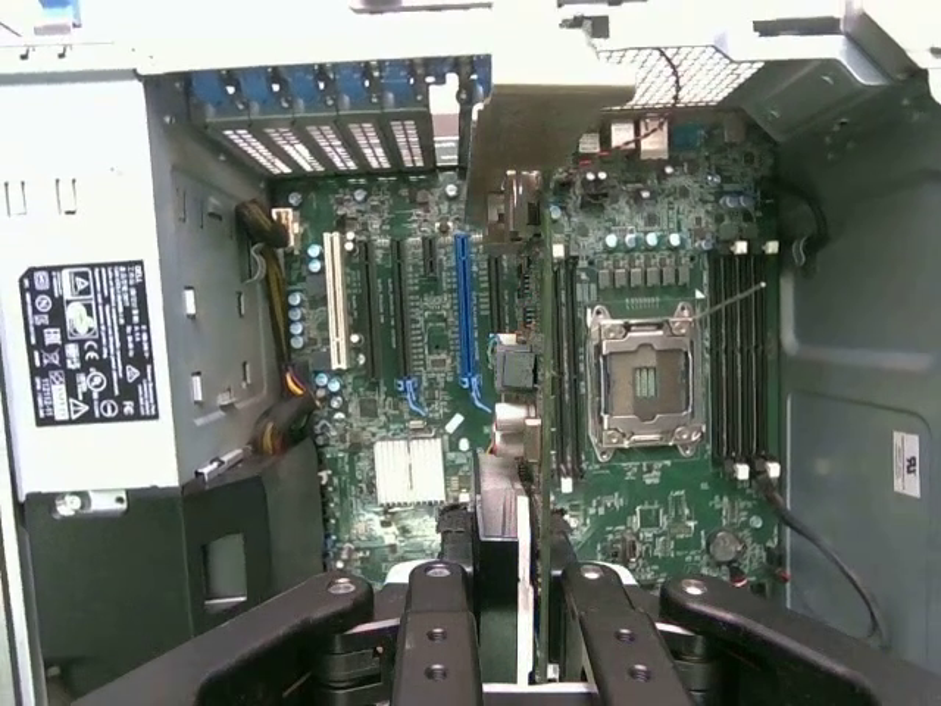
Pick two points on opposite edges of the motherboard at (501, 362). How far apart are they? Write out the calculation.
Real size ≈ 31.7 cm
Opposite edges: (294, 369), (777, 353)
Size in the image = √((777 - 294)² + (369 - 353)²) = 483 px
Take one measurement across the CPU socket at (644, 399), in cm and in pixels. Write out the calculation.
Real size ≈ 8.3 cm
Opposite edges: (642, 319), (646, 446)
Size in the image = √((646 - 642)² + (446 - 319)²) = 127 px
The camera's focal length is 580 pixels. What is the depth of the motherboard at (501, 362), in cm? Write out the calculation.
Distance from the camera = focal length · real size / size in the image = 580 · 31.7 / 483 = 38.1 cm
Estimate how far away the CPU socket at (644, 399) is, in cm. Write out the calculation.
Distance from the camera = focal length · real size / size in the image = 580 · 8.3 / 127 = 37.9 cm
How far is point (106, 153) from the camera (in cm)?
22.7
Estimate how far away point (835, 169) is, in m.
0.318
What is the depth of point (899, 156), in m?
0.270
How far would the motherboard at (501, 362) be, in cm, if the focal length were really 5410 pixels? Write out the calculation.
Distance from the camera = focal length · real size / size in the image = 5410 · 31.7 / 483 = 355.1 cm
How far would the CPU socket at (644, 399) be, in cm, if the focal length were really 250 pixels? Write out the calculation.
Distance from the camera = focal length · real size / size in the image = 250 · 8.3 / 127 = 16.3 cm
